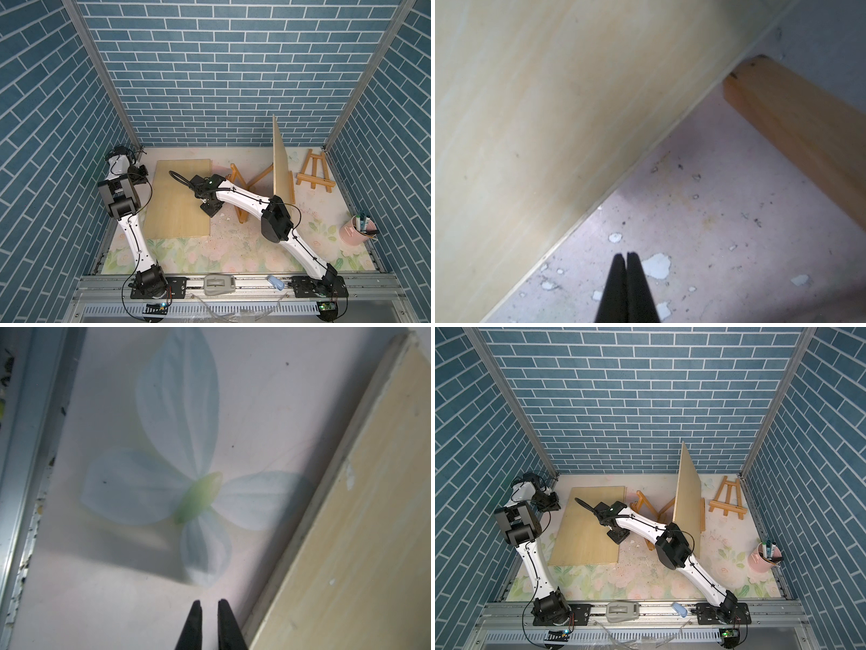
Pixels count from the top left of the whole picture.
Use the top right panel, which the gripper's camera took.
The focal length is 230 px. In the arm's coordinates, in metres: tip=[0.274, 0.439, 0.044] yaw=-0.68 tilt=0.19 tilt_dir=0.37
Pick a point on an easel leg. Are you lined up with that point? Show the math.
Easel leg: pixel (838, 151)
Where the gripper would land: (617, 220)
Error right in the picture ≈ 0.055 m
Error up in the picture ≈ 0.055 m
Picture right, in the arm's axes = (cos(yaw), sin(yaw)) = (cos(-0.68), sin(-0.68)) = (0.778, -0.629)
Picture up, in the arm's axes = (-sin(yaw), cos(yaw)) = (0.629, 0.778)
Move = error right * picture right + error up * picture up = 0.055 * (0.778, -0.629) + 0.055 * (0.629, 0.778) = (0.077, 0.008) m
Target = tip + move = (0.274, 0.439) + (0.077, 0.008) = (0.351, 0.447) m
Length of the move = sqrt(0.077^2 + 0.008^2) = 0.077 m
Lined up (within 0.02 m)? 0.077 >= 0.02, so no
